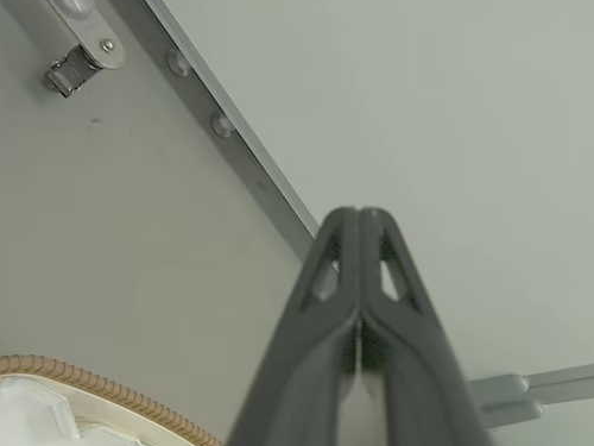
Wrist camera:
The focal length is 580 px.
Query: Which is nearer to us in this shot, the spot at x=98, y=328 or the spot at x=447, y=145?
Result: the spot at x=98, y=328
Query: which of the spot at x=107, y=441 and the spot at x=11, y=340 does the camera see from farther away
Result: the spot at x=11, y=340
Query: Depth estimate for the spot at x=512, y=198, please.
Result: around 703 millimetres
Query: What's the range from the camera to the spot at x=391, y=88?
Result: around 661 millimetres
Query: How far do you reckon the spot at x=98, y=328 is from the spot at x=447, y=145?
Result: around 434 millimetres
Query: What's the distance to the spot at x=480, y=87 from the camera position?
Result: around 628 millimetres
